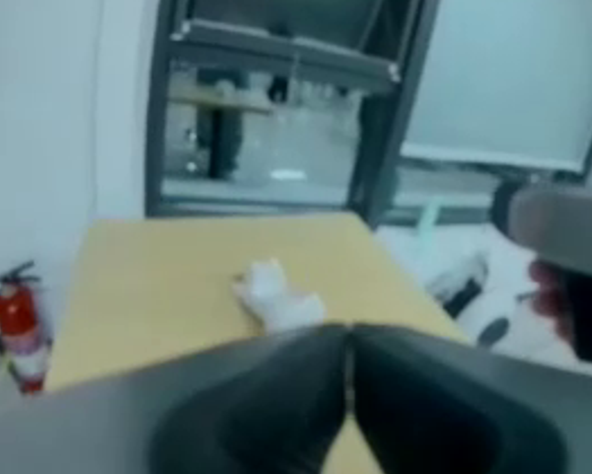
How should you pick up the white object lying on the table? Line the gripper up over it, lower slowly, and close the jaws gently around its narrower middle part.
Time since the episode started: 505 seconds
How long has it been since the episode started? It has been 505 seconds since the episode started.
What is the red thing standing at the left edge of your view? A fire extinguisher.
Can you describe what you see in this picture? A gripper points toward a light wooden table with a crumpled-looking white object on it, in front of a dark-framed window, with a fire extinguisher on the left and part of a hand on the right.
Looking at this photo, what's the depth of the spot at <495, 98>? Roughly 1.4 meters
